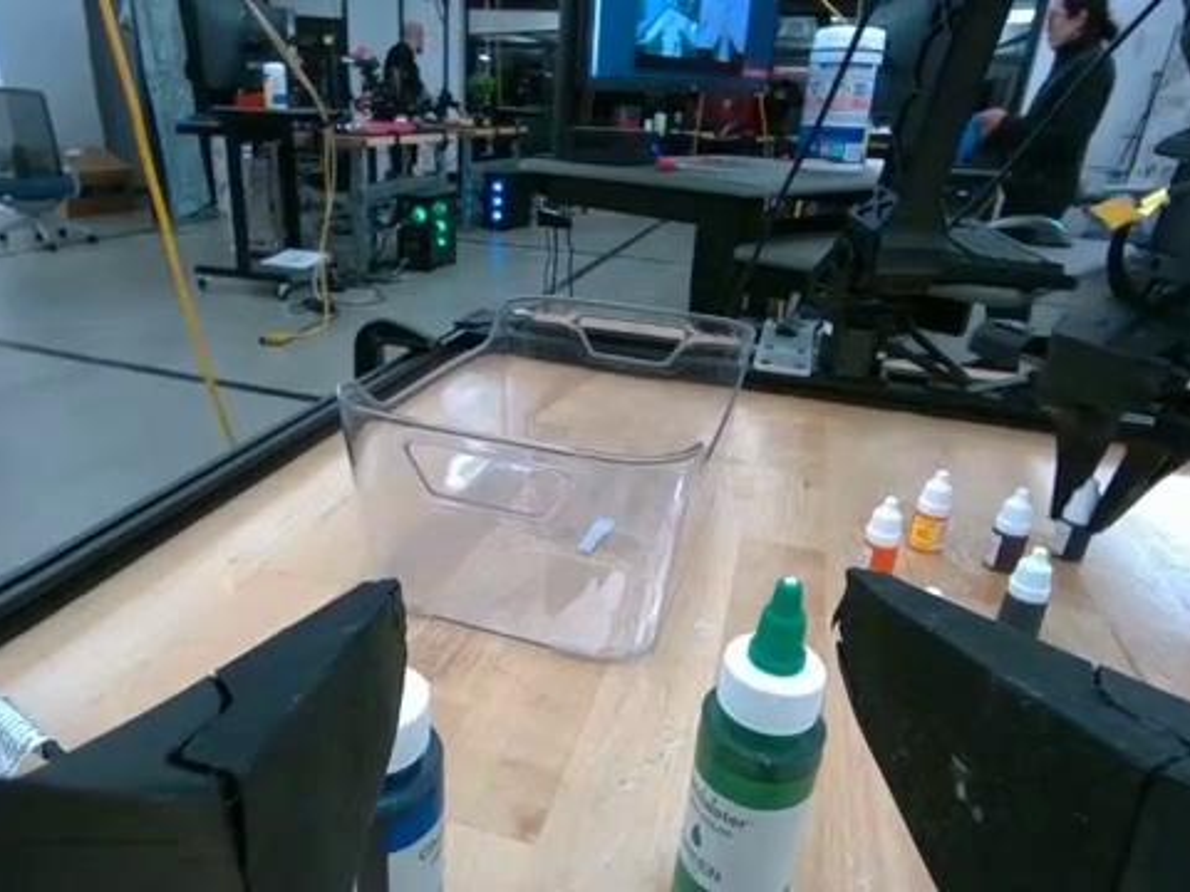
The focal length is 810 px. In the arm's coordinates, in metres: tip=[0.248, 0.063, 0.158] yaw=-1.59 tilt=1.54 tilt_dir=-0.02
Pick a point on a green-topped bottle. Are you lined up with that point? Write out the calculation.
Green-topped bottle: at (759, 742)
Spot straight below the gripper: below the image
Error right in the image ≈ 0.052 m
Error up in the image ≈ 0.074 m
Image right, in the arm's axes = (cos(yaw), sin(yaw)) = (cos(-1.59), sin(-1.59)) = (-0.019, -1.000)
Image up, in the arm's axes = (-sin(yaw), cos(yaw)) = (1.000, -0.019)
Move = error right × image right + error up × image up = 0.052 × (-0.019, -1.000) + 0.074 × (1.000, -0.019) = (0.073, -0.053) m
New position = tip + move = (0.248, 0.063) + (0.073, -0.053) = (0.321, 0.010) m
Length of the move = √(0.073² + (-0.053)²) = 0.090 m
Lined up (within 0.02 m)? 0.090 ≥ 0.02, so no
